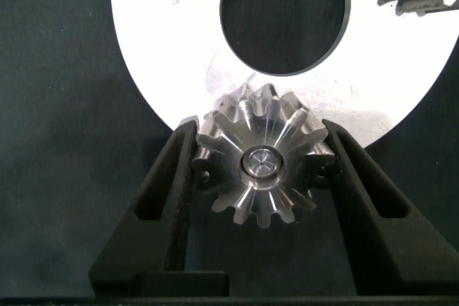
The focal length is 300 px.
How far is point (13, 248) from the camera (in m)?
0.172
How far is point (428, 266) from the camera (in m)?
0.065
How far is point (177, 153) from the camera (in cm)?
10.4
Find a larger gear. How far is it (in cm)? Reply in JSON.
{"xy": [260, 166], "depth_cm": 10.2}
